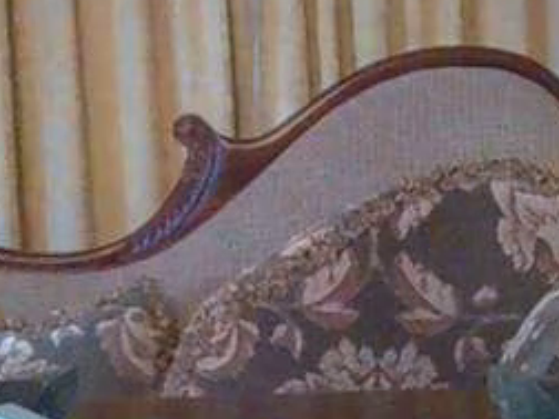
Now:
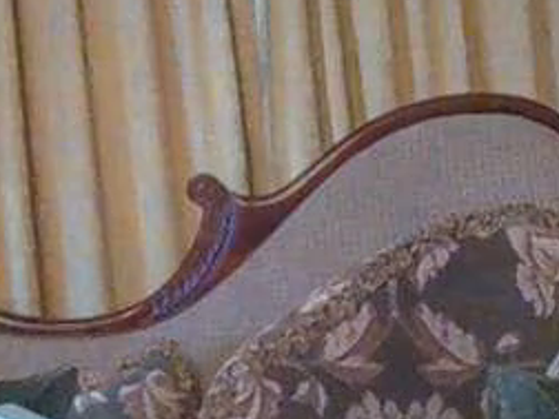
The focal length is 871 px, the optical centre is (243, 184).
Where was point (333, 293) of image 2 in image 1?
[315, 239]
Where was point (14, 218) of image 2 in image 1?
out of view
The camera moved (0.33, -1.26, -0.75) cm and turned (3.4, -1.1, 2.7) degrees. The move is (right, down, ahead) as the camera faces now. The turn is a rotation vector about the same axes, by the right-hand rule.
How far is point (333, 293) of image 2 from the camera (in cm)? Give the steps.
In image 1: (315, 239)
Lens distortion: small
With the camera's turn undone = (315, 239) rotated by (-3.4, 1.1, -2.7) degrees = (336, 287)
Disparity in y = 287 − 293 = -6 px, too small to triangulate
Depth by eye ≈ 148.6 cm
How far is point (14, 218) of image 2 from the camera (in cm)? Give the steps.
In image 1: out of view, so can't triangulate
Depth by eye ≈ 225.7 cm
